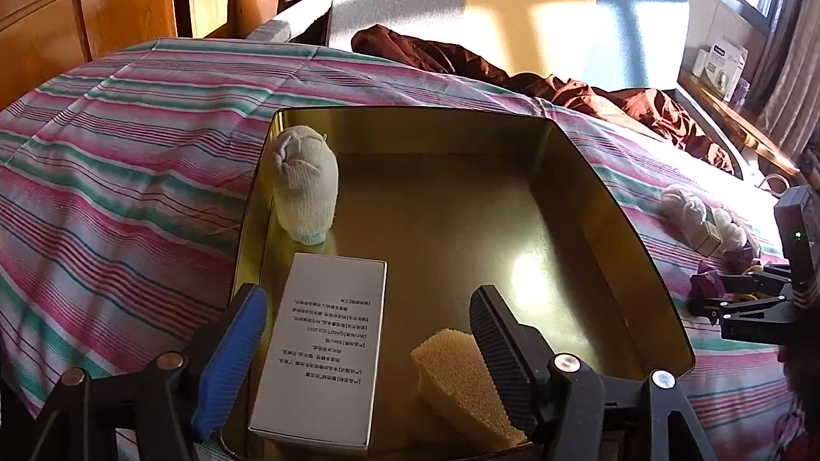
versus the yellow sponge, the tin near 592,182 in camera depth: farther
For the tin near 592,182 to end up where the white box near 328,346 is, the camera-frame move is 21.5 centimetres left, 7.8 centimetres down and 12.0 centimetres back.
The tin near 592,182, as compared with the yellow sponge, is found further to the right in the image.
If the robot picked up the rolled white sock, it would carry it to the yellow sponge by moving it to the right in the frame.
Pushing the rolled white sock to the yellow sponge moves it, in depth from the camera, closer
